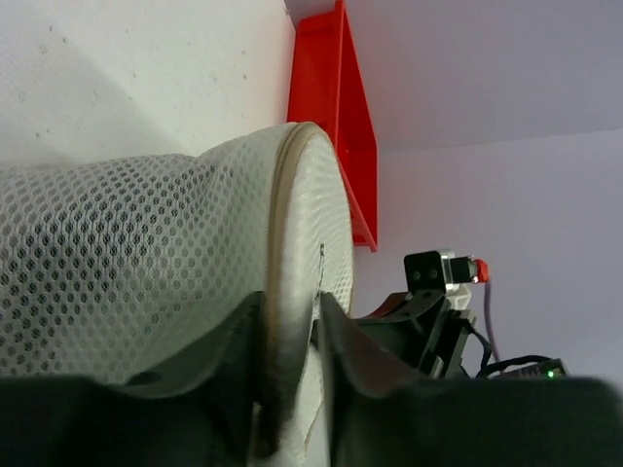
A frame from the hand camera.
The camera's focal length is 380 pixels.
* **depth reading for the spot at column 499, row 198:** 35.1in
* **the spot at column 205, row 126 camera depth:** 13.4in
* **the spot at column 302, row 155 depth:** 5.7in
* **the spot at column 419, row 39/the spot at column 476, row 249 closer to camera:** The spot at column 419, row 39
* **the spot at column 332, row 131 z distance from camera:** 19.8in
